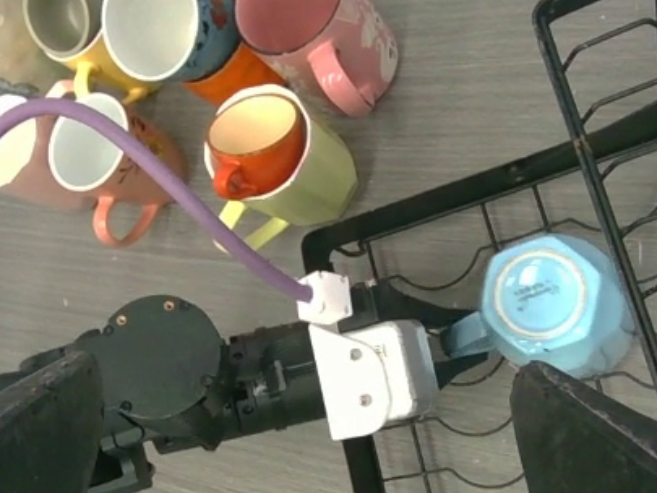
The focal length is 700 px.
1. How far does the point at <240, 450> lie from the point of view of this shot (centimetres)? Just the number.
56.2
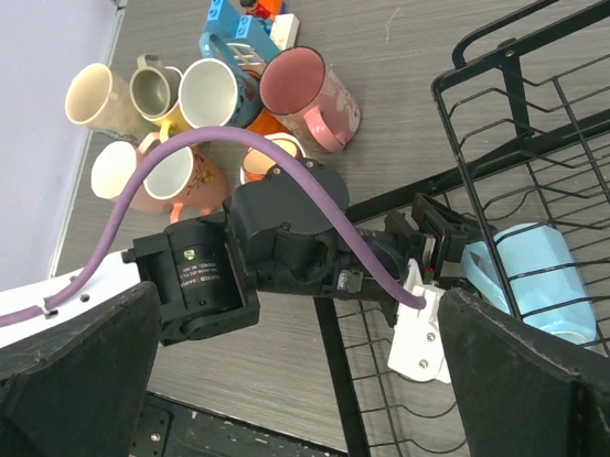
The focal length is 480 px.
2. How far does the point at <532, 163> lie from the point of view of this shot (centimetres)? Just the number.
50.4
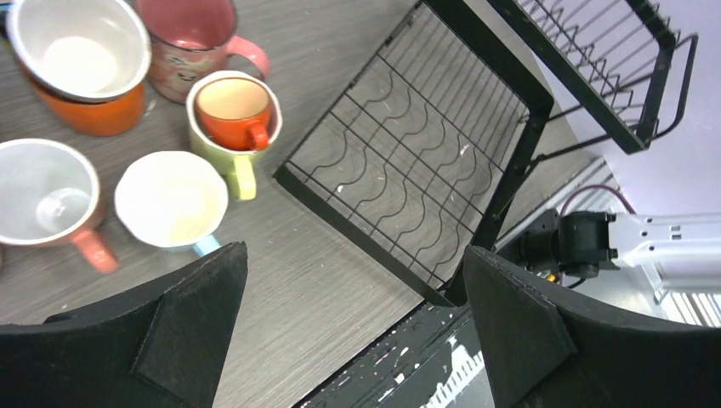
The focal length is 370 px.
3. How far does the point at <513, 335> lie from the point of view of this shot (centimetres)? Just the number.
10.0
